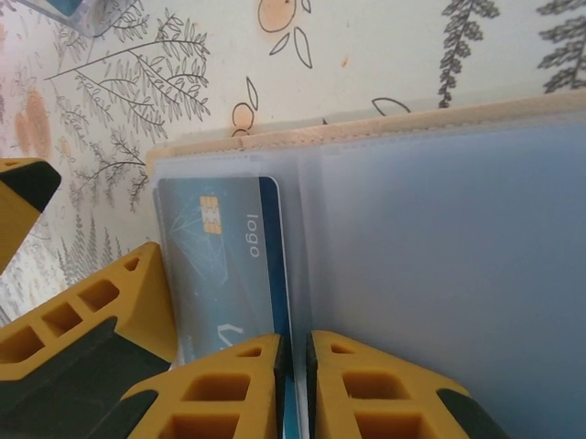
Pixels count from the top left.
**Question:** Can you tell me whether point (x=239, y=158) or point (x=371, y=210) is closer to the camera?
**Answer:** point (x=371, y=210)

**Question:** Check: point (x=341, y=35) nearer than 50 mm to camera?
**Answer:** no

**Question:** How much distance separates the camera from point (x=298, y=241)?
**Answer:** 95 mm

